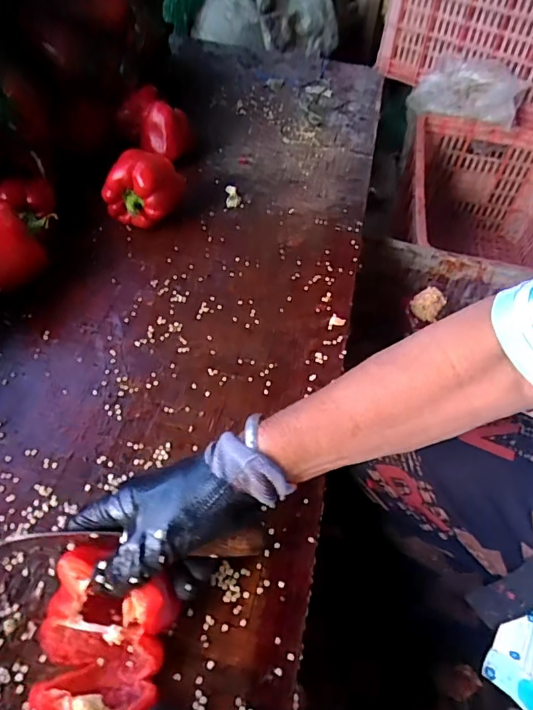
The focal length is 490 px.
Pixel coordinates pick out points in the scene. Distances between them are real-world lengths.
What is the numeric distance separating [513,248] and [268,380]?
40.38 inches

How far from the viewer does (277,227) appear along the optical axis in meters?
0.66

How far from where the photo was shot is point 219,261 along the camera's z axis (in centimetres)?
60.4

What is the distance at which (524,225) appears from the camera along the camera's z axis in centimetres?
119.2

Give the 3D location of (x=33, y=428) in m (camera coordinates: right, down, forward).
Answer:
(-0.212, 0.067, 0.441)

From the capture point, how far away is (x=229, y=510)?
30.3cm

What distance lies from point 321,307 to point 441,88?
0.81m

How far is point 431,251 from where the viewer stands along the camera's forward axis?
75.8cm

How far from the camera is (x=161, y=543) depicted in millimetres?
293

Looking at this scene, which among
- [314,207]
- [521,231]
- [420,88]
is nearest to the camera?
[314,207]

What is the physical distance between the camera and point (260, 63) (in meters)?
1.01

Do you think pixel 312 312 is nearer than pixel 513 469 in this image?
No

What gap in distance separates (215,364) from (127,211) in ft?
0.84

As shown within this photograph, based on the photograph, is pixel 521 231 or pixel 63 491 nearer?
pixel 63 491

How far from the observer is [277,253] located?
0.62 meters

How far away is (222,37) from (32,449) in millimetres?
1384

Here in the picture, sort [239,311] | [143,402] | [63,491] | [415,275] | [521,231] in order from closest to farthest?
[63,491]
[143,402]
[239,311]
[415,275]
[521,231]

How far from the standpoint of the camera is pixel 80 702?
27.0 centimetres

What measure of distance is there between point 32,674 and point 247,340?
332 mm

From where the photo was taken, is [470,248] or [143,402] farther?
[470,248]

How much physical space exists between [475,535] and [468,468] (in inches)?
2.34

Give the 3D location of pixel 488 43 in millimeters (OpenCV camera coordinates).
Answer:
(450, -632, 984)

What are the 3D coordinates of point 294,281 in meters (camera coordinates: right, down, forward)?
(0.034, -0.090, 0.593)
